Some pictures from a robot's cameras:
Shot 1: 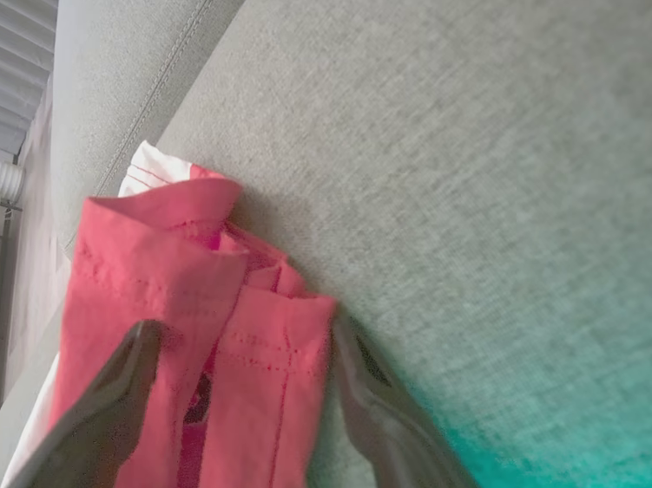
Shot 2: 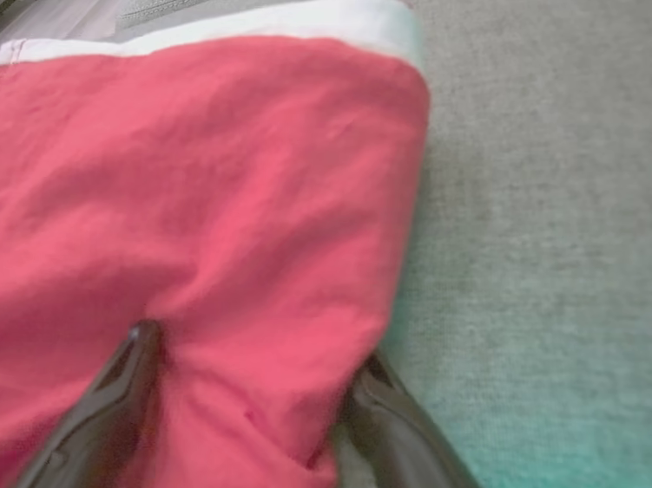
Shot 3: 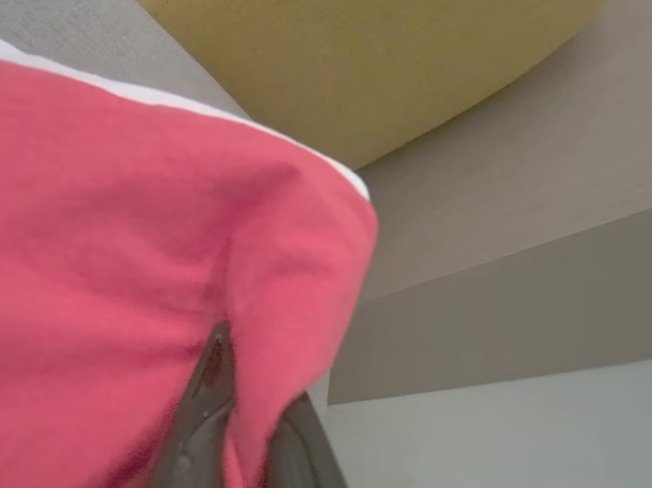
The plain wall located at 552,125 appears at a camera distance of 471 millimetres.
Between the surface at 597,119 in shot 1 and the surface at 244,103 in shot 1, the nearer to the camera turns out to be the surface at 597,119 in shot 1.
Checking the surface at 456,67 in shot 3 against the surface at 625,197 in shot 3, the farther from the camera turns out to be the surface at 456,67 in shot 3.
